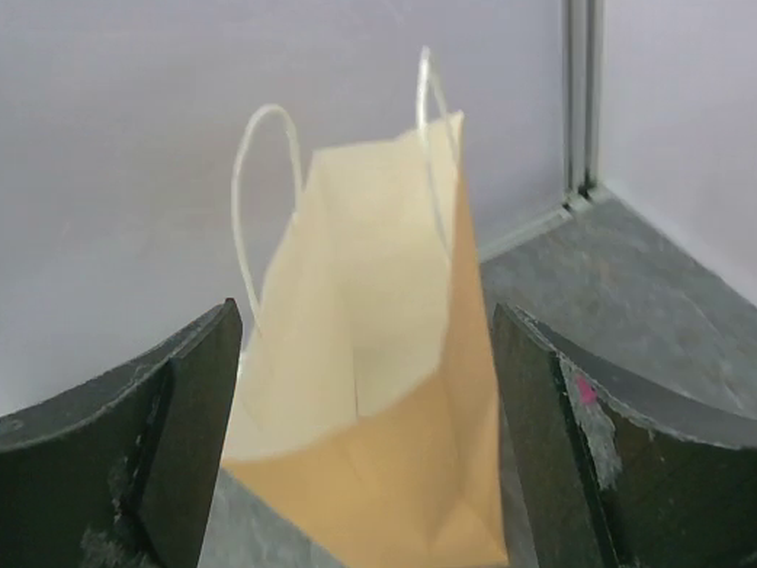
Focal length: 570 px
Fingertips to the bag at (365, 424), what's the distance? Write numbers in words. Eleven centimetres
